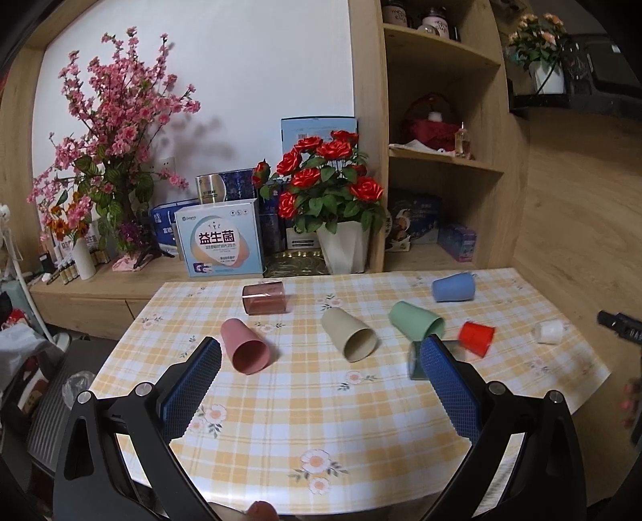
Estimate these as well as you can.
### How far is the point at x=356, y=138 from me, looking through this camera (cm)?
59.1cm.

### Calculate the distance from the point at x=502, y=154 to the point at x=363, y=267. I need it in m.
Looks like 0.604m.

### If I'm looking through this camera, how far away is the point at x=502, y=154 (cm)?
Maybe 56.4cm.

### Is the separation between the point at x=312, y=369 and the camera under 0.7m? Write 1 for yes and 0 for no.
1

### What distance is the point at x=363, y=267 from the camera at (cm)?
About 76.0cm from the camera.

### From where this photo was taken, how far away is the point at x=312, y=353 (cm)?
It's 44.6cm away.

